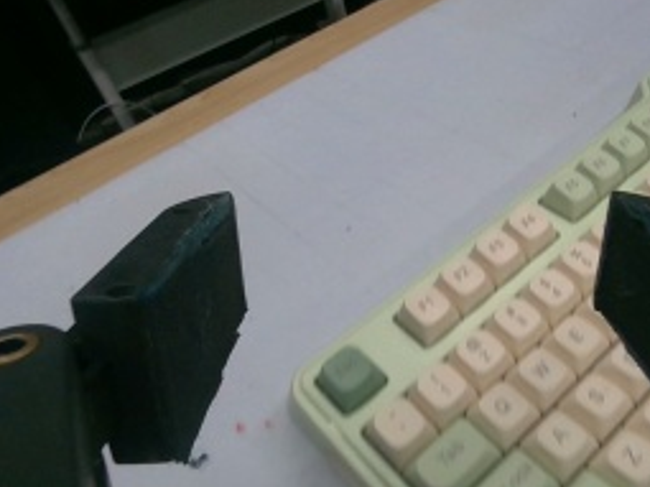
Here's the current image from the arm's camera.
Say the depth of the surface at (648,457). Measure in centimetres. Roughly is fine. 15 cm
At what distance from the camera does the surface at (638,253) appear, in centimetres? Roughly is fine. 9 cm
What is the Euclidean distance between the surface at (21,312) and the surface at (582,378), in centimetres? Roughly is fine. 29 cm
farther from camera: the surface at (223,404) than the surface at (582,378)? yep
